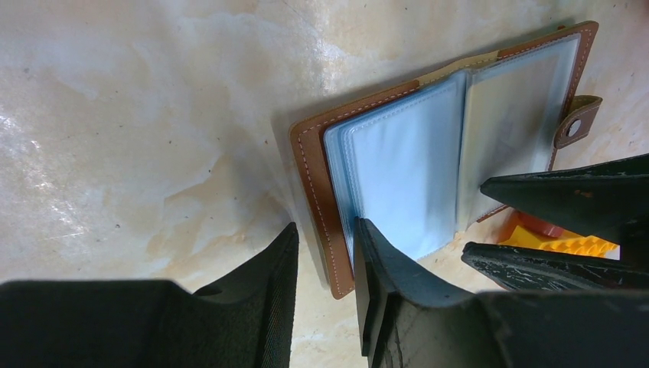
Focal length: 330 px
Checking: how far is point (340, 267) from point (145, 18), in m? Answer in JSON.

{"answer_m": 0.128}

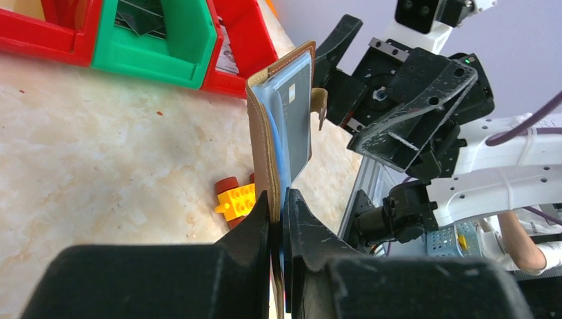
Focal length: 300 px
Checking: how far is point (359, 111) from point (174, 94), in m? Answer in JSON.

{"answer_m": 0.224}

